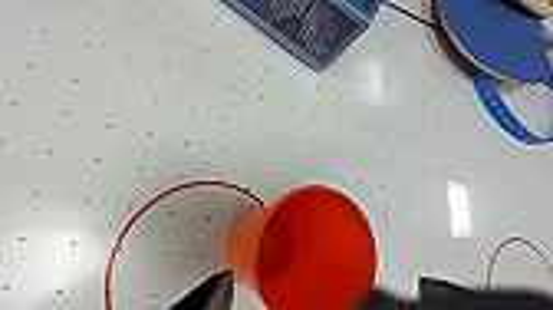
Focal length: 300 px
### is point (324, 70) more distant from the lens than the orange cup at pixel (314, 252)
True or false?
true

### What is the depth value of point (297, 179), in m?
0.250 meters

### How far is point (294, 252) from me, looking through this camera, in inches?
9.1 inches

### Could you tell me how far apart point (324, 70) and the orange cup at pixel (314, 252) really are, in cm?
16.6 centimeters

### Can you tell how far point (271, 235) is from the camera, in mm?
230 millimeters

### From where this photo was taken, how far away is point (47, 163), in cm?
18.5 centimeters

